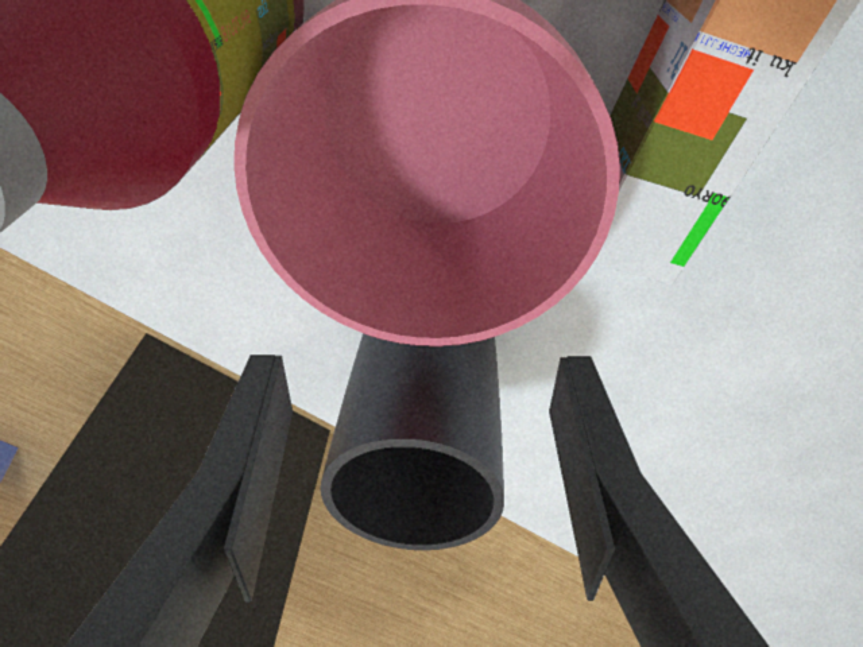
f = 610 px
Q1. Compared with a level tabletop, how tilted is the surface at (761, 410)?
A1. 0 degrees

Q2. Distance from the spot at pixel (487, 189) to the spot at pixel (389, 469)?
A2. 5.5 inches

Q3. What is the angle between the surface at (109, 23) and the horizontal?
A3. 58 degrees

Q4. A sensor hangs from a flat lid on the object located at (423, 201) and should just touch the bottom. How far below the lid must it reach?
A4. 2.6 inches

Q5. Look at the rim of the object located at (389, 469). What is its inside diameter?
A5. 2.6 inches

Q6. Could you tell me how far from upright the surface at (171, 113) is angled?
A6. 32 degrees

